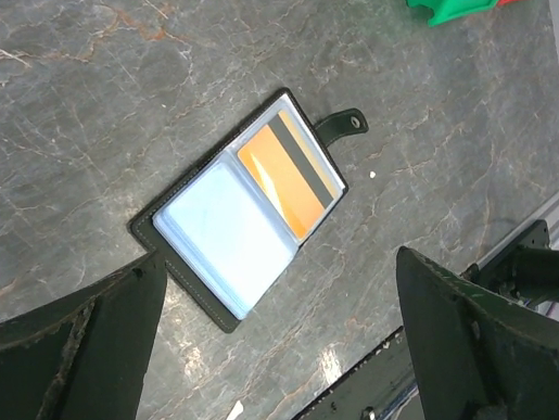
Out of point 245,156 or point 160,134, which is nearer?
point 160,134

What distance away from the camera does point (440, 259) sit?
0.450 meters

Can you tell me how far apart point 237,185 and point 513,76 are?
452 millimetres

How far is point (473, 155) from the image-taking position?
490 mm

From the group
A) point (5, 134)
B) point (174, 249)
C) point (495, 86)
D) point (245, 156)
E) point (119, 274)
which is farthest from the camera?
point (495, 86)

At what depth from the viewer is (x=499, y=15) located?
52.6cm

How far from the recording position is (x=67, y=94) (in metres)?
0.238

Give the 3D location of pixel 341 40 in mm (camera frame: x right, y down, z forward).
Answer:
(53, -146, 362)

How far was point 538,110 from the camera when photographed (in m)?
0.593

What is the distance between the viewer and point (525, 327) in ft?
0.255

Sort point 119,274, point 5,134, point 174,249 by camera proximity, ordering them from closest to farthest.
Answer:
1. point 119,274
2. point 5,134
3. point 174,249

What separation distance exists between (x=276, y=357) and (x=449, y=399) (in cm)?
23.7

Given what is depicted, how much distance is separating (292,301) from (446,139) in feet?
0.844

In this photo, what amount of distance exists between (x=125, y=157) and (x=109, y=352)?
0.178 m

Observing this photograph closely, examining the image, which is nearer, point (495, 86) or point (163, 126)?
point (163, 126)

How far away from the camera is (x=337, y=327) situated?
362 millimetres

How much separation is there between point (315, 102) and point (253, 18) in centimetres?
8.0

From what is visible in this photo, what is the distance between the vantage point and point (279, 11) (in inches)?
12.74

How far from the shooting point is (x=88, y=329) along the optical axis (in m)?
0.090

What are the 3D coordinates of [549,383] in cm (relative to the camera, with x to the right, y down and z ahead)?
(4.1, 2.6, 6.3)

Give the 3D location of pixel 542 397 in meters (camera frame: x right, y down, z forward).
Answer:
(0.041, 0.029, 0.065)

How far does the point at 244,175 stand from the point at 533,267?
0.393 m

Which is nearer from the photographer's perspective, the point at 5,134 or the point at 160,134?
the point at 5,134
